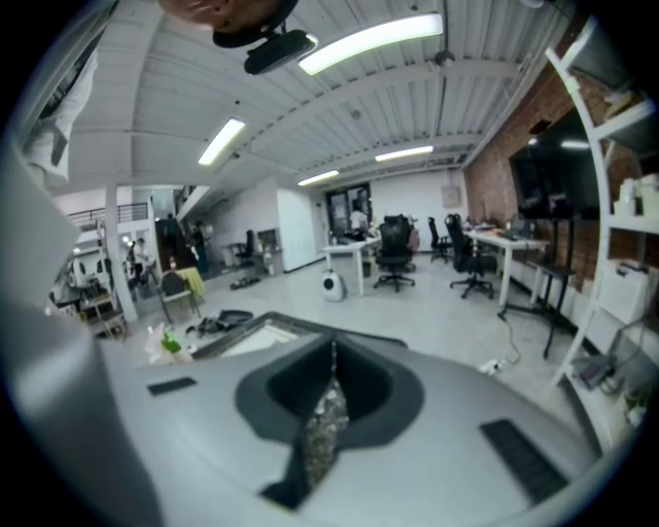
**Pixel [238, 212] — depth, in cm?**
Along the camera's viewing axis, pixel [238, 212] is 467.3 cm out.

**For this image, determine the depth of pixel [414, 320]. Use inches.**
Measured from the camera, pixel [414, 320] is 57.2 in away.

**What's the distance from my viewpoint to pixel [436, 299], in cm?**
Relative to the camera, pixel [436, 299] sits at a depth of 178.7 cm.

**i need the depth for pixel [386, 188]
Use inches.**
The distance from the camera to pixel [386, 188] is 184.2 in.

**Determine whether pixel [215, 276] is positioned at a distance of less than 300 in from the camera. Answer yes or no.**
yes

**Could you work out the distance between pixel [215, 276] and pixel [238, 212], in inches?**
Straight-line distance, pixel [215, 276] to pixel [238, 212]: 96.5 in.

